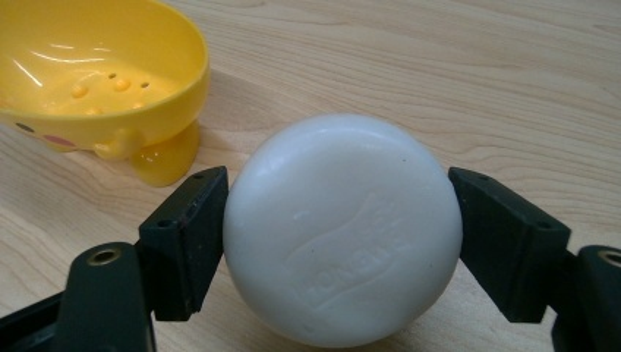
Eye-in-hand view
With the gripper camera view in mind, would the round white soap bar seen at (343, 217) be narrower than 10 cm?
Options: Yes | No
Answer:
Yes
The yellow bowl seen at (104, 59) is the target. Which way does the round white soap bar seen at (343, 217) have to move in the image to reach it, right or left?
Options: left | right
Answer:
left
Does the yellow bowl seen at (104, 59) lie farther from the camera than the round white soap bar seen at (343, 217), or closer to it?
Options: farther | closer
Answer:
farther
On screen, must the round white soap bar seen at (343, 217) move down or up to reach the yellow bowl seen at (104, 59)?
Options: down | up
Answer:
up
